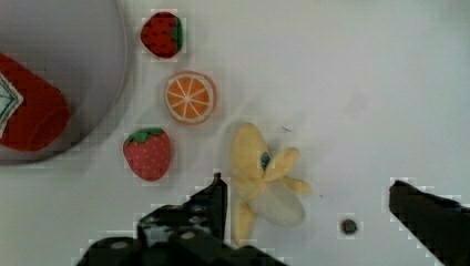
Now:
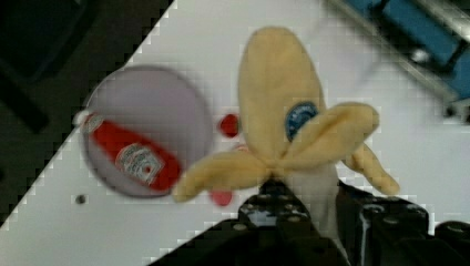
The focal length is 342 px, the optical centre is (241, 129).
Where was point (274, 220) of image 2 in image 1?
on the gripper
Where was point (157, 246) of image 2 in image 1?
out of view
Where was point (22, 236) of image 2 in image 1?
out of view
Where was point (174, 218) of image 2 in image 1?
out of view
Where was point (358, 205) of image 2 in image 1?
on the gripper
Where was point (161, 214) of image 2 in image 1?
out of view
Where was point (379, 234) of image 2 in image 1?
on the gripper
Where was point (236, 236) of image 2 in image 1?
on the gripper
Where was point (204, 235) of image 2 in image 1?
on the gripper
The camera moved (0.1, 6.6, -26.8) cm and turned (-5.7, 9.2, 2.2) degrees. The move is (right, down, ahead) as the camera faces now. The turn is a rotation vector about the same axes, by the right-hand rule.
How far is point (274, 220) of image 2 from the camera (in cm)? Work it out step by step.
Match in image 1: it moves with the camera, so can't triangulate
Estimated depth ≈ 11.2 cm
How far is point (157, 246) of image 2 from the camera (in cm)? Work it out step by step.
Match in image 1: out of view, so can't triangulate
Estimated depth ≈ 61.8 cm
